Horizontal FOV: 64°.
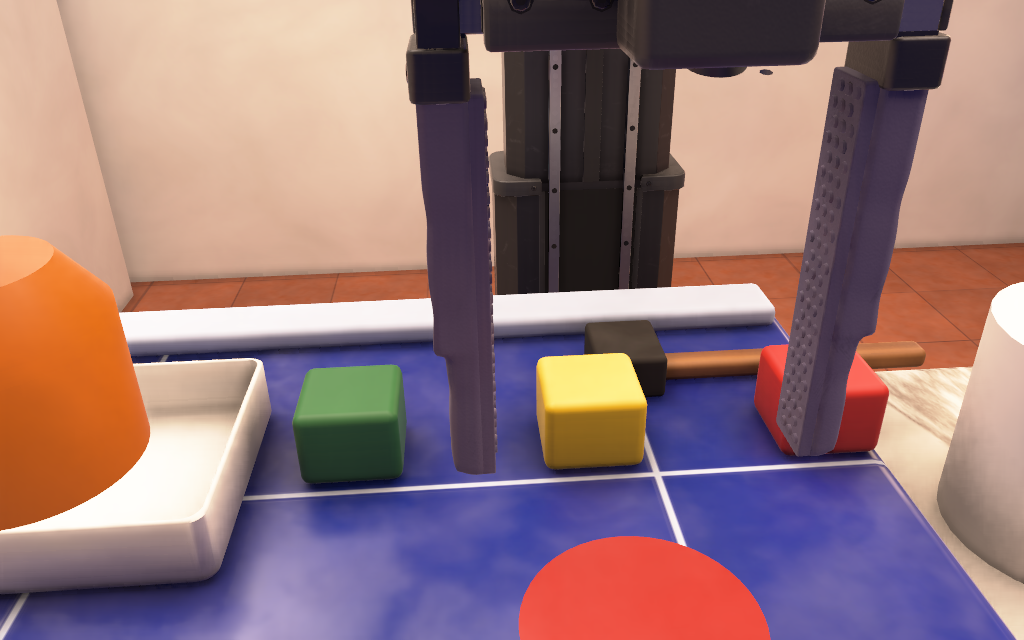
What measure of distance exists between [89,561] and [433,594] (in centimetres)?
14.1

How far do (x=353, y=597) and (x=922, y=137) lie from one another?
9.107ft

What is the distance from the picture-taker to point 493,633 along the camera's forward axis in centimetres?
32.2

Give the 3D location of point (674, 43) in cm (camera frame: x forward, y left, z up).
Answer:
(13.7, -2.7, 4.6)

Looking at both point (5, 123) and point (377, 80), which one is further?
point (377, 80)

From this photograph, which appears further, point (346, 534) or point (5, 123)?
point (5, 123)

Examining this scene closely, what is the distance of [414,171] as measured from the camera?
257.6 cm

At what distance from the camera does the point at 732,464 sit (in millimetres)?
412

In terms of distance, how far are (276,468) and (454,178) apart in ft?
0.922

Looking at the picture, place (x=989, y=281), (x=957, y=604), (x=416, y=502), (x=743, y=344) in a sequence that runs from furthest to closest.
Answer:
(x=989, y=281) → (x=743, y=344) → (x=416, y=502) → (x=957, y=604)

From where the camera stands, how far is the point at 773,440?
429mm

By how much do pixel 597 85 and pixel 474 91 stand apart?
0.635 m

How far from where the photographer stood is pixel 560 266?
2.828ft

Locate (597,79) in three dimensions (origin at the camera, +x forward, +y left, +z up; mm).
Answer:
(774, -81, 227)

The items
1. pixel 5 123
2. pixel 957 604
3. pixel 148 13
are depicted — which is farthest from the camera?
pixel 148 13

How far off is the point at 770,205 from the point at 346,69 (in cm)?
142.0

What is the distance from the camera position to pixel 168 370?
44.1 cm

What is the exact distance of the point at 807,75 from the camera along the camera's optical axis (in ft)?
8.269

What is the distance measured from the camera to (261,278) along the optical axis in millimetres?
2694

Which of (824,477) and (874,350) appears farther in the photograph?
(874,350)

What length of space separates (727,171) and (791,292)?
1.451ft

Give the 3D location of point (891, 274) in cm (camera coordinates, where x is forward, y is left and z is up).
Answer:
(264.1, -122.0, 14.6)

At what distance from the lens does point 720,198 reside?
8.829 feet
